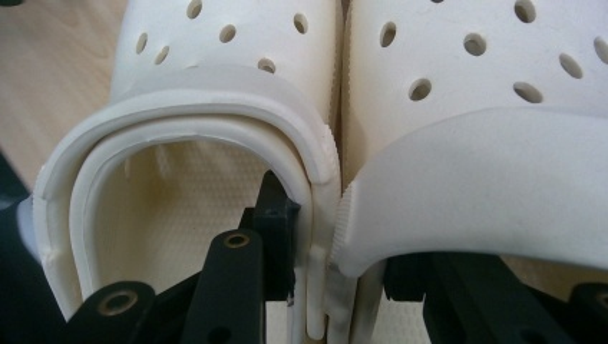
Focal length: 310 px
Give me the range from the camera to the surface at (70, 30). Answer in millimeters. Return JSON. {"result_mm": 232}
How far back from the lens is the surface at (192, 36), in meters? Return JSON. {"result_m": 0.110}
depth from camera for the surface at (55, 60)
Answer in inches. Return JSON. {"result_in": 9.0}
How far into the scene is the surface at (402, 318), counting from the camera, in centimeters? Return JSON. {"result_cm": 16.8}
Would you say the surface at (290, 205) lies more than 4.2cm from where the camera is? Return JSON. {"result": true}
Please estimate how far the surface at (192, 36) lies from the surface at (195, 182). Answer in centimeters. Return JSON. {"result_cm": 9.0}
